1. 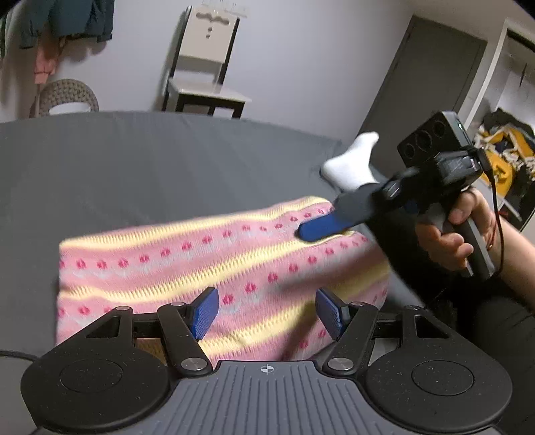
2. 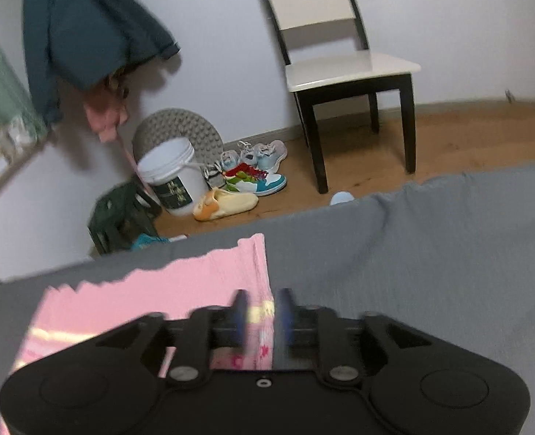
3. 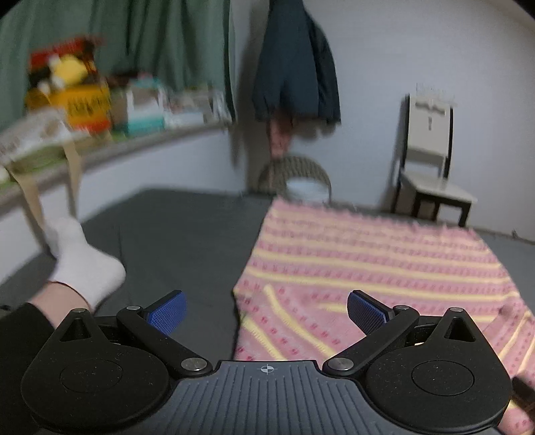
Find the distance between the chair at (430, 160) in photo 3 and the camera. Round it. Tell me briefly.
I'd estimate 1.37 m.

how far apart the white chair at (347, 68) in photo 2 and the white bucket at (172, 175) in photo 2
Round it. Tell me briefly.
Somewhere around 0.73 m.

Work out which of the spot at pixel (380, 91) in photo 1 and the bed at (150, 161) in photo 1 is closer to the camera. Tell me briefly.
The nearer one is the bed at (150, 161) in photo 1.

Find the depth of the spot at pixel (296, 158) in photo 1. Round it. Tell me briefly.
0.55 m, roughly.

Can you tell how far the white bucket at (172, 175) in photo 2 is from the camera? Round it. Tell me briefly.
About 0.98 m from the camera.

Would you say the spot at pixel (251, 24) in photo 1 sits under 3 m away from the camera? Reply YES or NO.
YES

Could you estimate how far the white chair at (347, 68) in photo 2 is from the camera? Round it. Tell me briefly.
It's about 0.73 m away.

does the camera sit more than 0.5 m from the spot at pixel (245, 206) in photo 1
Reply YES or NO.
NO

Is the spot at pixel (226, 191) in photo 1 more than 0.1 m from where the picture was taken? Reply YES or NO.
YES

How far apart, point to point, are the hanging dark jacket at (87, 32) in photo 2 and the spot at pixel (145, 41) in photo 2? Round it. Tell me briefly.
Estimated: 0.26 m.

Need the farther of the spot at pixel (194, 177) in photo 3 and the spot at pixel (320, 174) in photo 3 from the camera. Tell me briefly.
That's the spot at pixel (320, 174) in photo 3.

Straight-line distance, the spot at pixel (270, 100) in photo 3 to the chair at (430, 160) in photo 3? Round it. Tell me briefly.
My estimate is 1.15 m.

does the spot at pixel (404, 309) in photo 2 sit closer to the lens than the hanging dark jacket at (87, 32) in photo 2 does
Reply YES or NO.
YES

